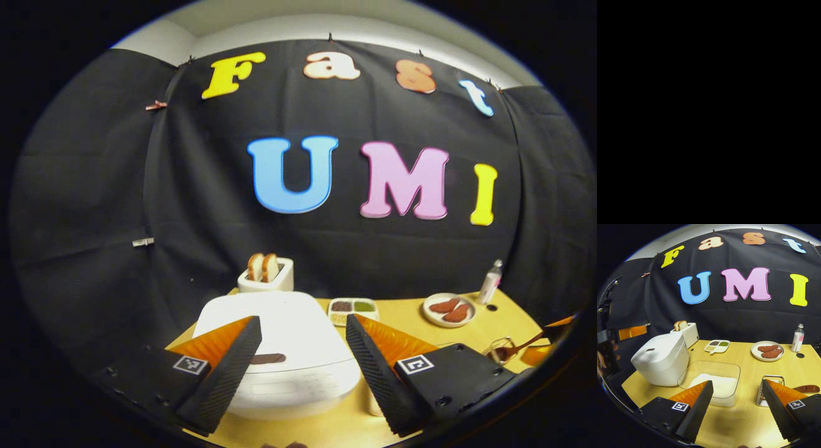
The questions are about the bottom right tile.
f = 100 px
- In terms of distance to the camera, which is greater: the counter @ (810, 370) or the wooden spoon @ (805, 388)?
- The counter
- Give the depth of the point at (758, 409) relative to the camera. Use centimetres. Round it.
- 21 cm
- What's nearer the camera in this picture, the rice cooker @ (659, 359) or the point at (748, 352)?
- The rice cooker @ (659, 359)
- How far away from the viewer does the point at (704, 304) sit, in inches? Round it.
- 31 in
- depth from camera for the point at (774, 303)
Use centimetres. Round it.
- 56 cm
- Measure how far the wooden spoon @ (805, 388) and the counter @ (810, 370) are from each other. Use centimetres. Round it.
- 14 cm
